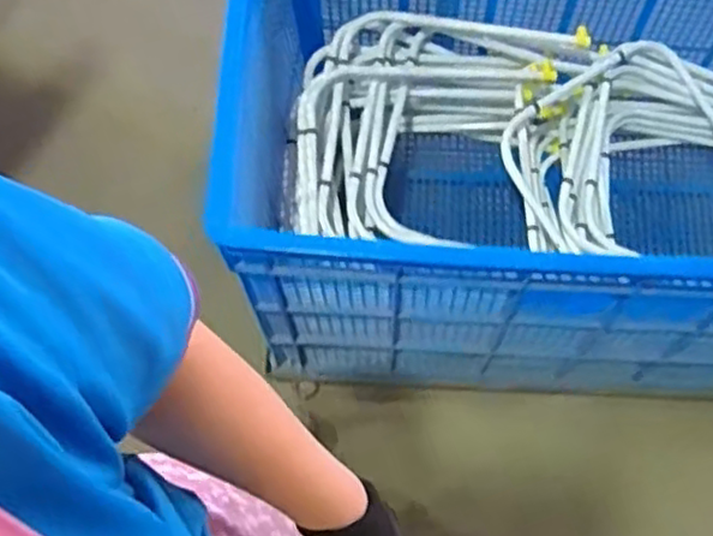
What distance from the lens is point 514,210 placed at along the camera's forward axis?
1591 mm

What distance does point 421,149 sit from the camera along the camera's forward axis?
62.40 inches

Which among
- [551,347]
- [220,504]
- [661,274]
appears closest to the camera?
[220,504]

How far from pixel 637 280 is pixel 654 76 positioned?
70.6 centimetres

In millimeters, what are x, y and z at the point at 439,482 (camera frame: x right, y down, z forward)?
(162, 409, 1385)

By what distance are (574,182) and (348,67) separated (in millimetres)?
443

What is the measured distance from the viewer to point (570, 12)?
140.8 centimetres

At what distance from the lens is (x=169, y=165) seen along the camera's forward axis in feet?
5.256

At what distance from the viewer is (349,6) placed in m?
1.443

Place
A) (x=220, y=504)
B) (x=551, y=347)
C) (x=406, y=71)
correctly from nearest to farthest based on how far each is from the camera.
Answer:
(x=220, y=504)
(x=551, y=347)
(x=406, y=71)

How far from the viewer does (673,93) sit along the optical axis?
146.6 cm

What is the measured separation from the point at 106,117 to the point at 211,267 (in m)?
0.417

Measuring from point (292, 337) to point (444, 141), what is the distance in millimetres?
590

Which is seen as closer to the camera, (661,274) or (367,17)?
(661,274)

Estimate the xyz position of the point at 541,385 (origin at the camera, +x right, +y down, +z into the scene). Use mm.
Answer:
(359, 226, 1392)

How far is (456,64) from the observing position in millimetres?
1427

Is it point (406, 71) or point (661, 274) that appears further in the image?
point (406, 71)

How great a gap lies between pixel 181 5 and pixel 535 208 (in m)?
1.044

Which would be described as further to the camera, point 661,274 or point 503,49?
point 503,49

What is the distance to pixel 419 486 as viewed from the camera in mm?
1384

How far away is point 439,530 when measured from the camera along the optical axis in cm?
134.3

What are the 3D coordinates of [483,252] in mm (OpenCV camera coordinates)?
(149, -16, 857)

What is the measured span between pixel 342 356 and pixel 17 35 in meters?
1.184
